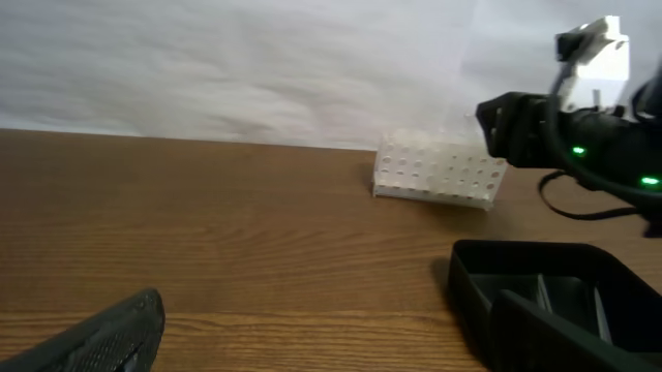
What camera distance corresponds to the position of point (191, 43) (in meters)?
0.538

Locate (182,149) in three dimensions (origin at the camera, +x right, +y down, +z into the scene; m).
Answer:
(-0.246, -0.065, 0.583)

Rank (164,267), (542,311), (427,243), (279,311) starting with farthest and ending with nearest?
(427,243)
(164,267)
(279,311)
(542,311)

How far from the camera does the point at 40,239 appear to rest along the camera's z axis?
36.1cm

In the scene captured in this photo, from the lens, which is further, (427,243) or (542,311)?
(427,243)

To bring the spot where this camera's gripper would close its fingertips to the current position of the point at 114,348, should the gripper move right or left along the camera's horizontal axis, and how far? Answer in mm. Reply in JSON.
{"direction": "left", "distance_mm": 50}

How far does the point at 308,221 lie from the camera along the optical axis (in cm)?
43.5

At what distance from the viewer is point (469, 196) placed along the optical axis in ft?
1.650

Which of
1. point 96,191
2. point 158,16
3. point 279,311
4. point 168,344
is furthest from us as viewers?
point 158,16

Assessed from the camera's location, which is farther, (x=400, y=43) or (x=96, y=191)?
(x=400, y=43)

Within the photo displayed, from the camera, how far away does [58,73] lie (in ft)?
1.805

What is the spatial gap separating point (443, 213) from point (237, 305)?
314 mm

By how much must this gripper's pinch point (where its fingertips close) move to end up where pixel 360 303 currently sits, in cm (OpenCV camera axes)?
(3.5, 7.8, 22.9)

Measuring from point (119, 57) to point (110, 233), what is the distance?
322mm

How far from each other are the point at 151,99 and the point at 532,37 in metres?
0.663

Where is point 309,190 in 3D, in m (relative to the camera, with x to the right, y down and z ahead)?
(-0.021, 0.006, 0.502)

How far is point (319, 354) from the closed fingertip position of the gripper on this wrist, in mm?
206

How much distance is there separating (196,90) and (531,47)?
583 millimetres

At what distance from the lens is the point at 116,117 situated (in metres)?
0.594

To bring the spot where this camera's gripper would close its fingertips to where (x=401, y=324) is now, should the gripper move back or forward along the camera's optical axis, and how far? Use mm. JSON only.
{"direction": "forward", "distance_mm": 211}

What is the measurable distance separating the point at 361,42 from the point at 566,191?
0.436 m

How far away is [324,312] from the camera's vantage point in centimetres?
31.3

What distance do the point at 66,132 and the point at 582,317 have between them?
80.3 centimetres

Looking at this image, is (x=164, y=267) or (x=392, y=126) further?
(x=392, y=126)

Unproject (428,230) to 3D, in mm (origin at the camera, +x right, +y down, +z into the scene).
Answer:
(138, 58, 440)

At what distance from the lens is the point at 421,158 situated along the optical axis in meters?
0.477

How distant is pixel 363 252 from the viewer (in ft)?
1.282
